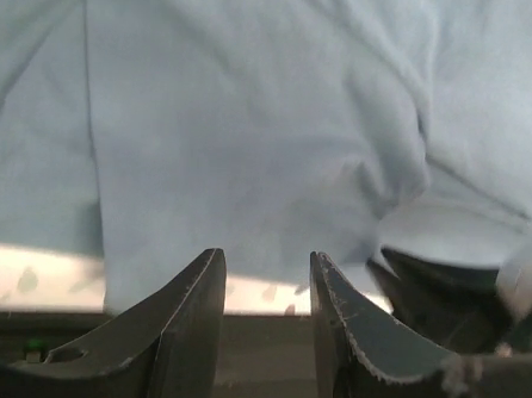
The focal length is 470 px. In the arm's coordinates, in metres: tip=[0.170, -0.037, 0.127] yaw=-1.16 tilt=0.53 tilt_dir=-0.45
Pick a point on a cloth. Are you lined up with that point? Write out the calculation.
Cloth: pixel (153, 78)
Spot straight below the gripper: (180, 124)
Error right in the picture ≈ -0.011 m
Error up in the picture ≈ 0.025 m
Picture right, in the arm's axes = (cos(yaw), sin(yaw)) = (cos(-1.16), sin(-1.16)) = (0.399, -0.917)
Picture up, in the arm's axes = (-sin(yaw), cos(yaw)) = (0.917, 0.399)
Move = error right × picture right + error up × picture up = -0.011 × (0.399, -0.917) + 0.025 × (0.917, 0.399) = (0.019, 0.020) m
Goal = tip + move = (0.170, -0.037) + (0.019, 0.020) = (0.189, -0.017) m
Length of the move = √(0.019² + 0.020²) = 0.028 m
Lined up (within 0.02 m)? 0.028 ≥ 0.02, so no
